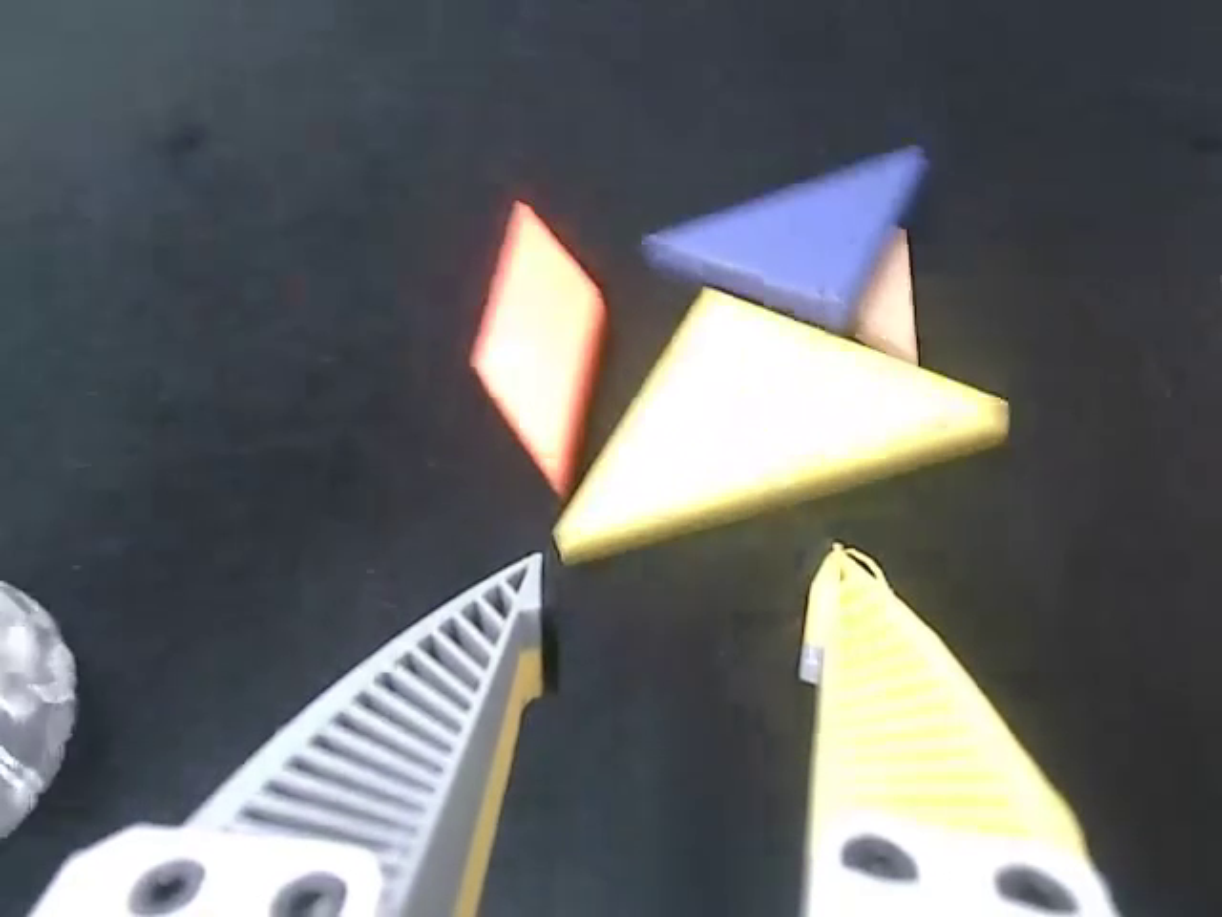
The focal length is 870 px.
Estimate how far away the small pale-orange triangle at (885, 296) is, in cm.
20.1
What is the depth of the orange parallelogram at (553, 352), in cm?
22.6
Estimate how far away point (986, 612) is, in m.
0.174
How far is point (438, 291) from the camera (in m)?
0.233
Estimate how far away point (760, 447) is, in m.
0.192
